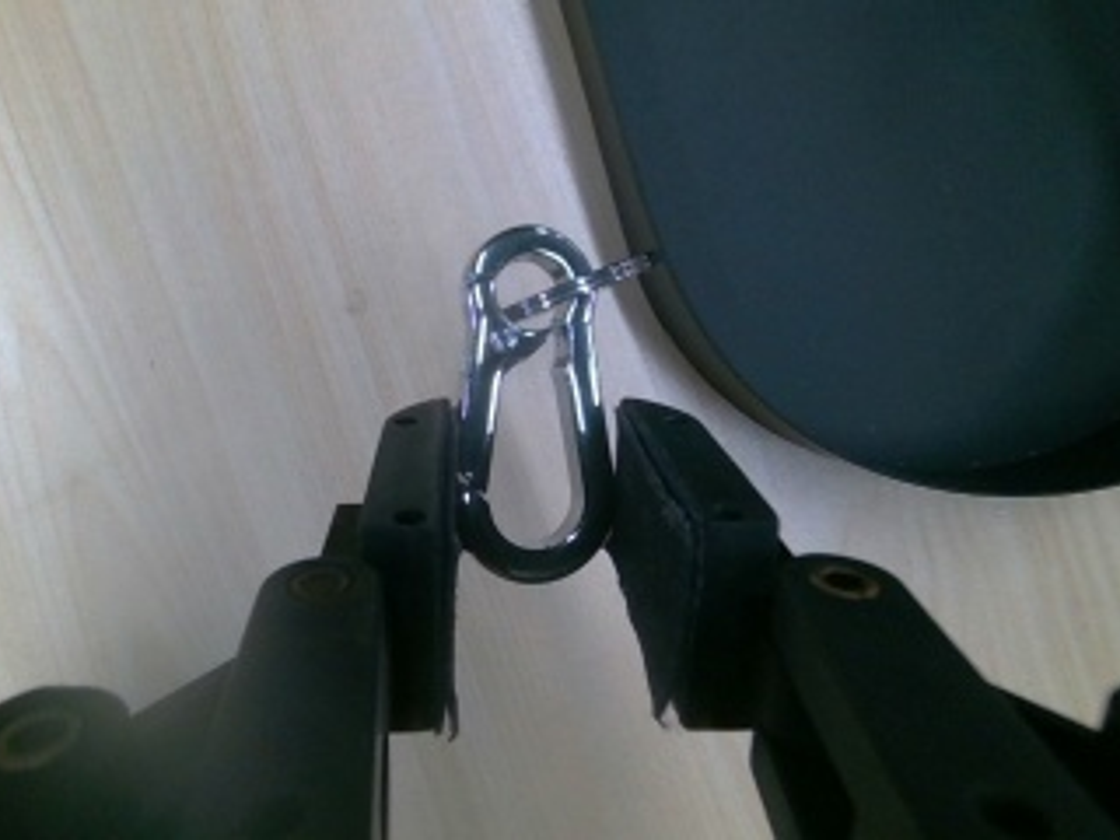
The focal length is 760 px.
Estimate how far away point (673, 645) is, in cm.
7.8
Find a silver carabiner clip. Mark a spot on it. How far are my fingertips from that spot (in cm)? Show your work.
Where the fingertips would meet: at (528, 463), depth ~ 11.2 cm
Silver carabiner clip: at (509, 341), depth ~ 9.5 cm
Forward = object depth - fingertip depth = 9.5 - 11.2 = -1.7 cm
Right of the fingertips ~ -0.4 cm
Down from the fingertips ~ -1.6 cm
Distance = sqrt(forward**2 + right**2 + down**2) = sqrt((-1.7)**2 + (-0.4)**2 + (-1.6)**2) = 2.4 cm
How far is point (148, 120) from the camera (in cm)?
18.2
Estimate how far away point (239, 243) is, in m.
0.18
